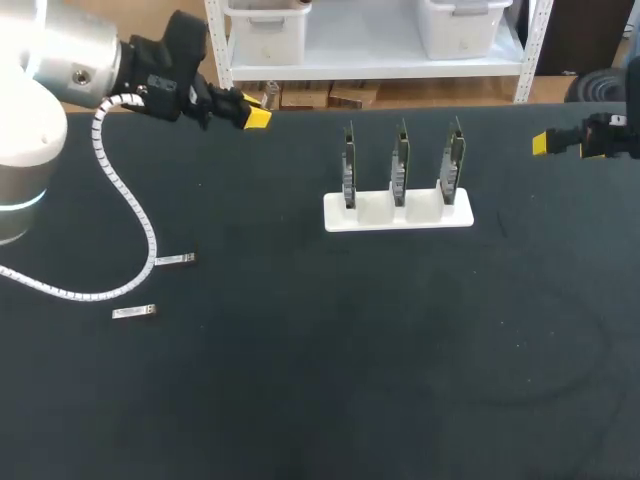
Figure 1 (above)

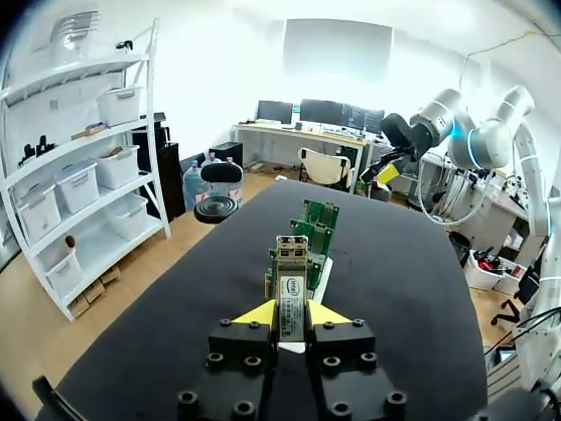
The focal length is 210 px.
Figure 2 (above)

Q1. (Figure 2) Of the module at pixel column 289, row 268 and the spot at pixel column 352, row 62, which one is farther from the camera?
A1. The spot at pixel column 352, row 62.

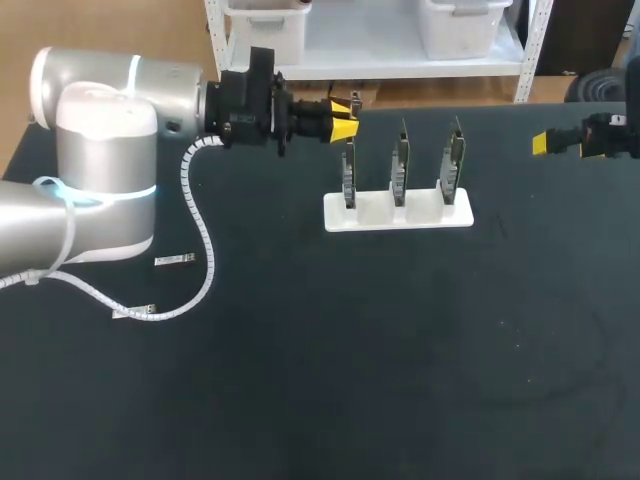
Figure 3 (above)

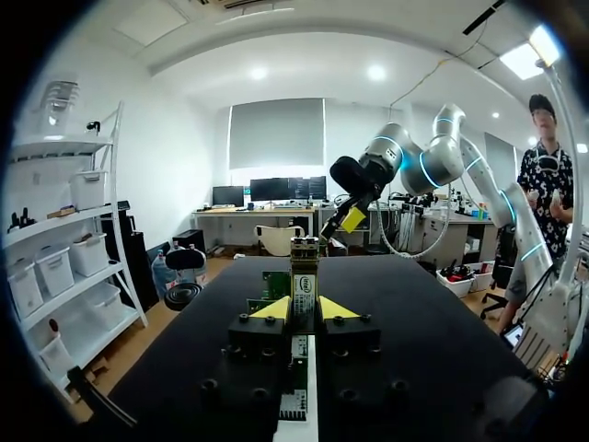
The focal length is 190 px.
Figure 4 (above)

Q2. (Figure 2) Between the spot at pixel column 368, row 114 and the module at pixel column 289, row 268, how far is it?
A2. Looks like 2.89 meters.

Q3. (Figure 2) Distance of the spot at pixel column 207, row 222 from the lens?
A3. The spot at pixel column 207, row 222 sits about 1.32 meters away.

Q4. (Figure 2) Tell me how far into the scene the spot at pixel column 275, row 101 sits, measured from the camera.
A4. 3.07 meters or so.

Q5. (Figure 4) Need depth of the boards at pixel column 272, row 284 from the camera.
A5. Estimated at 0.26 meters.

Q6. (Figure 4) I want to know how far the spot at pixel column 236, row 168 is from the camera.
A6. That's 3.13 meters.

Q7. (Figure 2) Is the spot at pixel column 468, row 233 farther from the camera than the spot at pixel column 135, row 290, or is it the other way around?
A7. The spot at pixel column 468, row 233 is farther.

